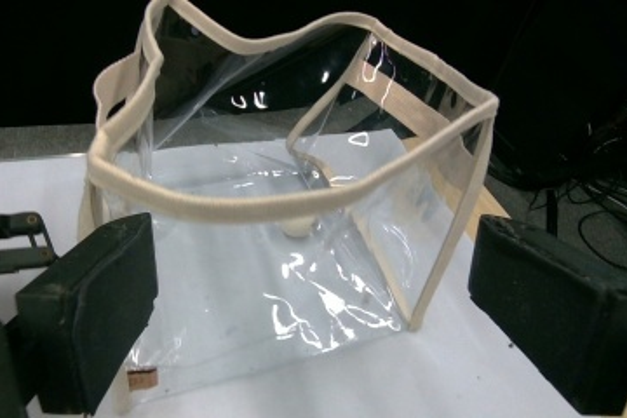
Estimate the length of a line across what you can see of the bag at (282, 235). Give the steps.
Physical size ≈ 26.1 cm
Edges: (273, 366), (298, 30)
Apparent size = √((298 - 273)² + (366 - 30)²) = 337 px
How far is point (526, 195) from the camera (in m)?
1.452
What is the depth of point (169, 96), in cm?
30.1
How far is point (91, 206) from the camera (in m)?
0.135
